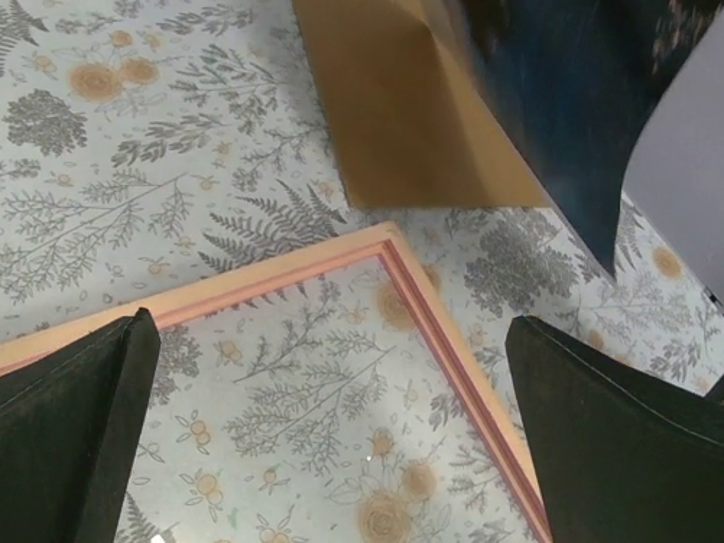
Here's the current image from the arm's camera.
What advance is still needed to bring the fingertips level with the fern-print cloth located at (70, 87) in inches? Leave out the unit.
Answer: 13.4
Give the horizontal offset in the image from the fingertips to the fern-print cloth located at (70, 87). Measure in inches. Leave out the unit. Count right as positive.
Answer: -8.6
